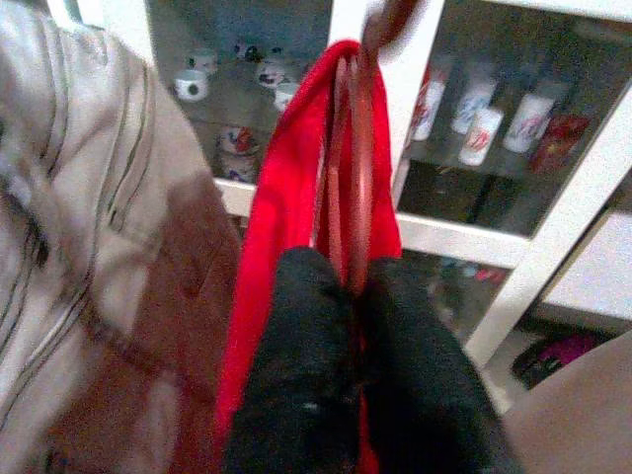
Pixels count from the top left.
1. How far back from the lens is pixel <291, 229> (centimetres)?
~13.9 cm
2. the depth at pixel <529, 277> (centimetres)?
~73.7 cm
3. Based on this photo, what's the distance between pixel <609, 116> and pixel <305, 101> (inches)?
~22.8 in
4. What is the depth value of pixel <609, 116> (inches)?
~21.4 in
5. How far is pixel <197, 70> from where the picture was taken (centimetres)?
~73.1 cm
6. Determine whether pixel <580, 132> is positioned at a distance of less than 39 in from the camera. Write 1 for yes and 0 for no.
1
